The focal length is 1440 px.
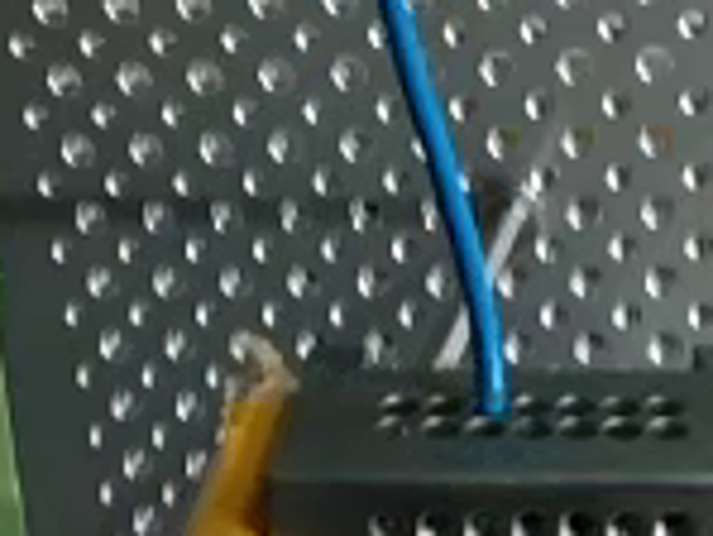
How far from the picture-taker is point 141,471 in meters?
0.45

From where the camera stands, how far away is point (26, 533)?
0.47 metres

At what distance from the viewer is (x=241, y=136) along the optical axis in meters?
0.39

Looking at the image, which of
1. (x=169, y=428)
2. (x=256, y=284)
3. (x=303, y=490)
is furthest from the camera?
(x=169, y=428)

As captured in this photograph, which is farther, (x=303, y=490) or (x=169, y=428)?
(x=169, y=428)

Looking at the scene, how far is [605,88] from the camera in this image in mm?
361

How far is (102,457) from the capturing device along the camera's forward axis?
17.55 inches

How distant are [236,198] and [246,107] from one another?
2.6cm

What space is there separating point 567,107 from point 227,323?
11.8cm

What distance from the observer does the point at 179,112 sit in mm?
398

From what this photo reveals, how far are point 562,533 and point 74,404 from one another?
0.35 metres

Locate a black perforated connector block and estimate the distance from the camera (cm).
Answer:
(533, 476), 10.6 cm

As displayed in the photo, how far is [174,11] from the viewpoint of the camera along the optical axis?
0.38 metres

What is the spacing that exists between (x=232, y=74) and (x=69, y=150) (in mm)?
56

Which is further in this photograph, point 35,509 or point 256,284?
point 35,509

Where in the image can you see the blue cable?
[404,35]

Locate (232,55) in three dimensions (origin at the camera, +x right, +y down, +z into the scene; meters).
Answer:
(-0.033, -0.056, 0.384)

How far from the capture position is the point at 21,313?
1.419 feet

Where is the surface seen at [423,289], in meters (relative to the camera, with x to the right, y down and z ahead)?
(0.018, 0.006, 0.397)
